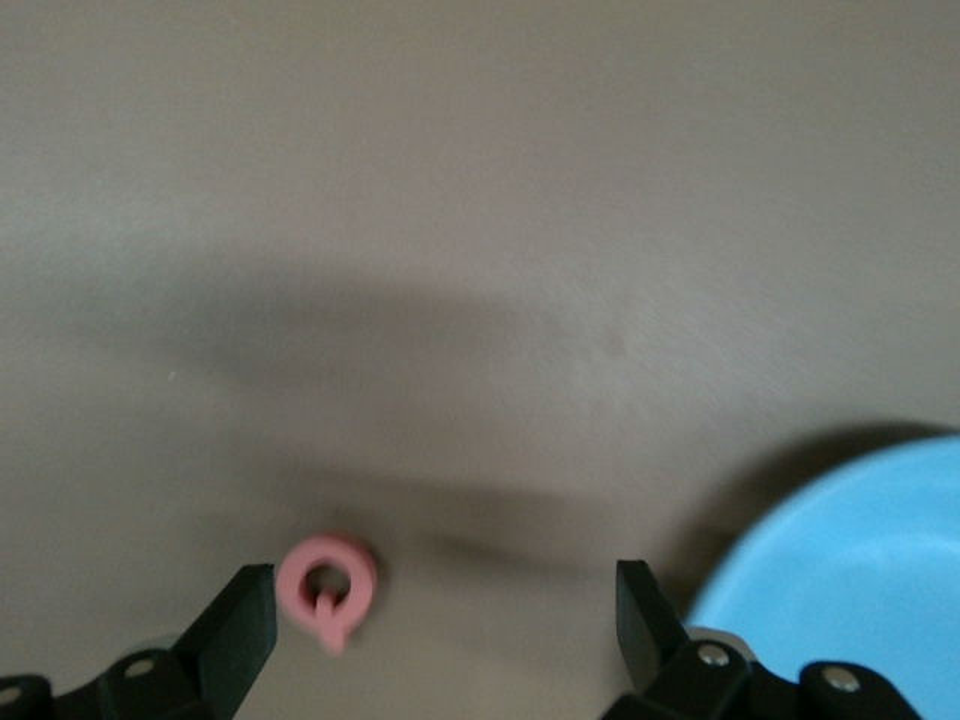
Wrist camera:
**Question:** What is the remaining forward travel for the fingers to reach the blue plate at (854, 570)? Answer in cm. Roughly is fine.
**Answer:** The blue plate at (854, 570) is 3 centimetres ahead.

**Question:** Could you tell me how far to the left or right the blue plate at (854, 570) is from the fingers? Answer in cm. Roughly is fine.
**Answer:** 14 centimetres to the right, approximately.

